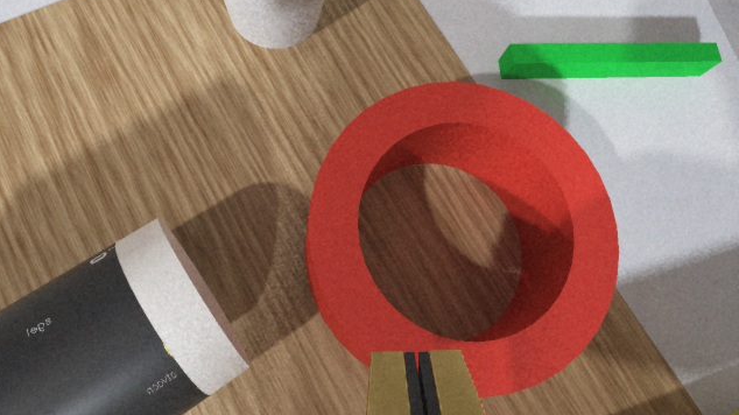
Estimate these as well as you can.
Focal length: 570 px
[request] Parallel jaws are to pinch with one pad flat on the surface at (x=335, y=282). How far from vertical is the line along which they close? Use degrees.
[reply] 0
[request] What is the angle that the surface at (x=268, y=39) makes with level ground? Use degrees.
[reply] 84
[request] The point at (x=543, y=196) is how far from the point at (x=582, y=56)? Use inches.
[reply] 3.3
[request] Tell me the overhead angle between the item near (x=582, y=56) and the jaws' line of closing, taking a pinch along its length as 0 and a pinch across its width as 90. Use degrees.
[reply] 3
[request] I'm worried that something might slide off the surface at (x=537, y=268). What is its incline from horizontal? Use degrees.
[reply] 90
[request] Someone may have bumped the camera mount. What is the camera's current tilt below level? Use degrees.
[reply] 74
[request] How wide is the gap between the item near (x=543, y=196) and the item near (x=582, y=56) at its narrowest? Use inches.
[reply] 1.4
